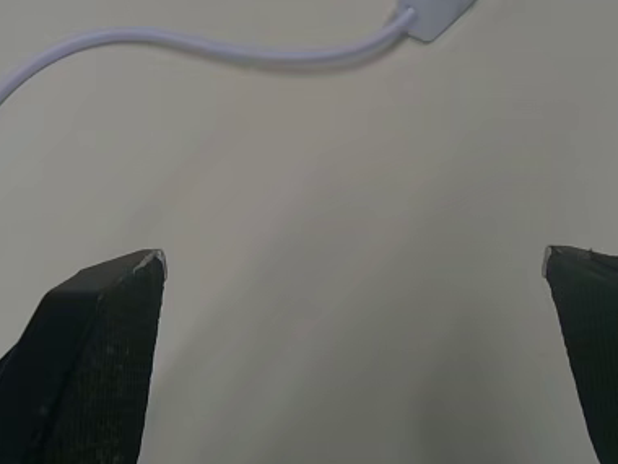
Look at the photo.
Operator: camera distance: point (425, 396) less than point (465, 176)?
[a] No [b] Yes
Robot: [b]
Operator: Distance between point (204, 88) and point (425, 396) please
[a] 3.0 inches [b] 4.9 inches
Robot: [b]
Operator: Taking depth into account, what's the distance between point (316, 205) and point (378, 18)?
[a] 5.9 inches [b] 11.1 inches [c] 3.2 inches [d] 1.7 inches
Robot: [c]
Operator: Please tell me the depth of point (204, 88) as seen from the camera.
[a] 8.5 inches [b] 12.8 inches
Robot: [a]
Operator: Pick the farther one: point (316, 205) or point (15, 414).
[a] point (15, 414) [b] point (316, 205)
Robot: [b]
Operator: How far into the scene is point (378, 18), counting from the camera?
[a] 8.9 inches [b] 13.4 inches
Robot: [a]
